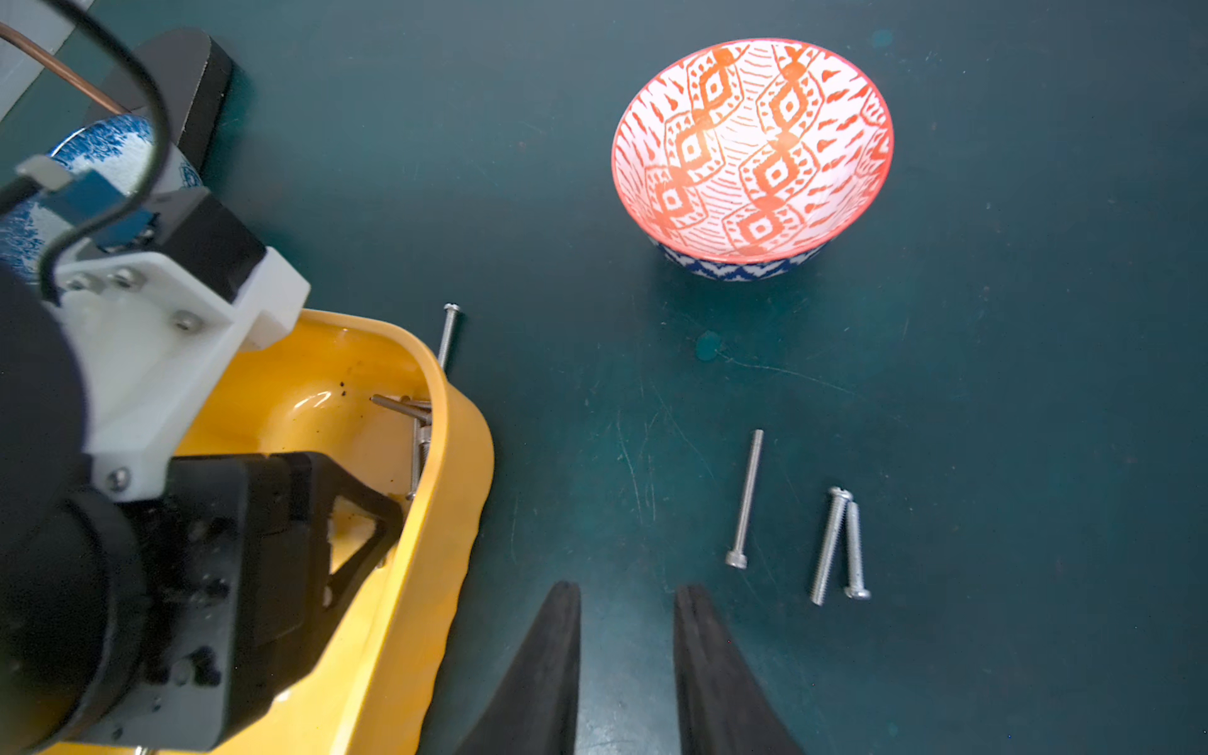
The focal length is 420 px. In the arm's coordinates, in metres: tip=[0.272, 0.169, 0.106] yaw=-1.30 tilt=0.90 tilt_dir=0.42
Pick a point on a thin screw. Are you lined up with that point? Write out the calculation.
Thin screw: at (736, 559)
Going straight down, the gripper lands at: (655, 595)
Gap right in the image ≈ 0.035 m
Gap up in the image ≈ 0.013 m
Image right, in the arm's axes = (cos(yaw), sin(yaw)) = (cos(-1.30), sin(-1.30)) = (0.267, -0.964)
Image up, in the arm's axes = (-sin(yaw), cos(yaw)) = (0.964, 0.267)
Move = gap right * image right + gap up * image up = 0.035 * (0.267, -0.964) + 0.013 * (0.964, 0.267) = (0.022, -0.030) m
New position = tip + move = (0.272, 0.169) + (0.022, -0.030) = (0.294, 0.139) m
Distance to move = sqrt(0.022^2 + (-0.030)^2) = 0.037 m
Lined up (within 0.02 m)? 0.037 >= 0.02, so no
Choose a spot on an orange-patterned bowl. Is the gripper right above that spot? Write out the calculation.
Orange-patterned bowl: at (752, 145)
Going straight down, the gripper lands at: (655, 595)
Gap right in the image ≈ 0.062 m
Gap up in the image ≈ 0.209 m
Image right, in the arm's axes = (cos(yaw), sin(yaw)) = (cos(-1.30), sin(-1.30)) = (0.267, -0.964)
Image up, in the arm's axes = (-sin(yaw), cos(yaw)) = (0.964, 0.267)
Move = gap right * image right + gap up * image up = 0.062 * (0.267, -0.964) + 0.209 * (0.964, 0.267) = (0.218, -0.004) m
New position = tip + move = (0.272, 0.169) + (0.218, -0.004) = (0.490, 0.165) m
Distance to move = sqrt(0.218^2 + (-0.004)^2) = 0.218 m
Lined up (within 0.02 m)? 0.218 >= 0.02, so no
